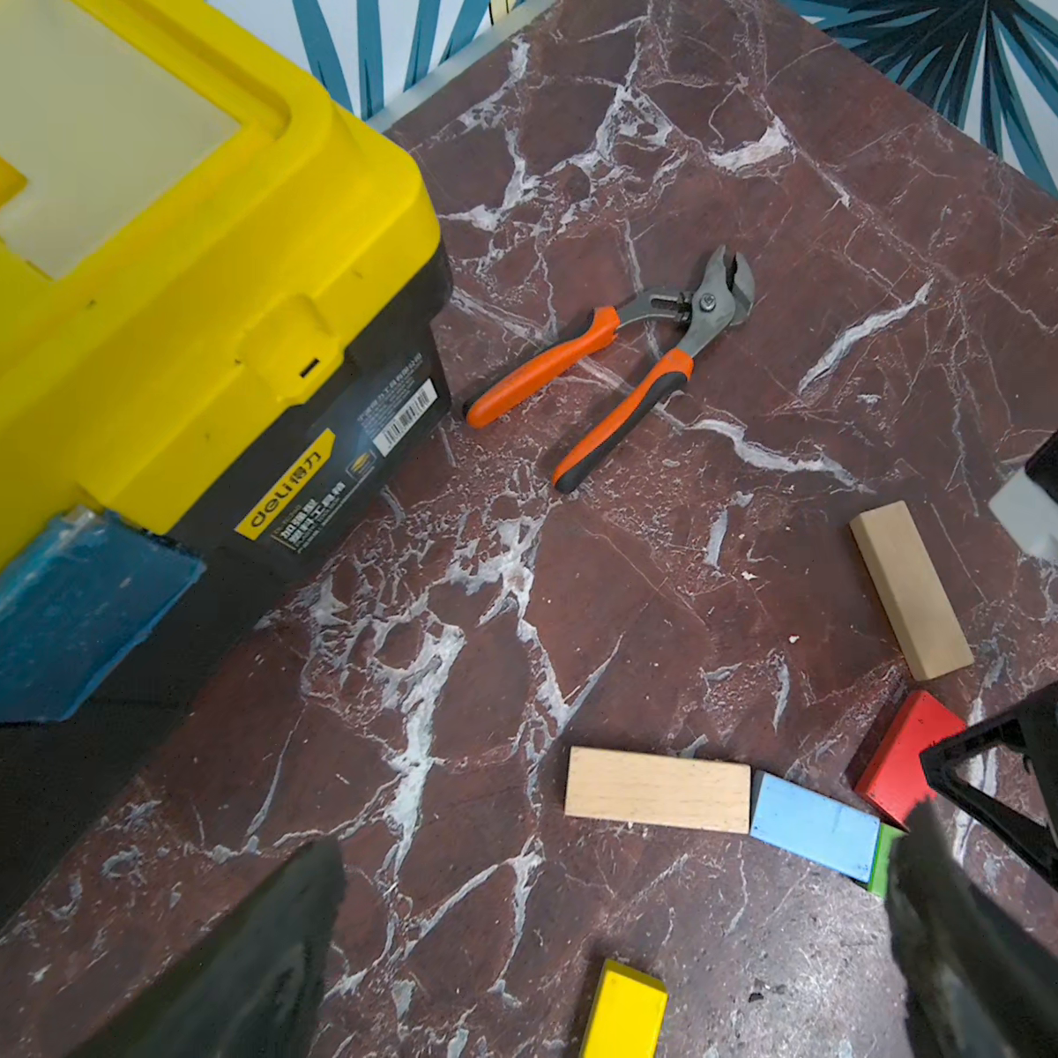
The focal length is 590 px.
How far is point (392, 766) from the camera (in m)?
0.30
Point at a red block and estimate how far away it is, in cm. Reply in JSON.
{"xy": [891, 784], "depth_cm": 29.7}
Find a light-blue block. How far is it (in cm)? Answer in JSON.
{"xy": [809, 824], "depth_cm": 28.9}
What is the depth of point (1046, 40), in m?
0.42
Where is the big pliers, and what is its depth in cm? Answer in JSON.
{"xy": [715, 306], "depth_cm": 37.1}
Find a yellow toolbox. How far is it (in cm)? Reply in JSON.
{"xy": [110, 270], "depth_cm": 16.4}
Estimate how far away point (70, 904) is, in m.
0.27
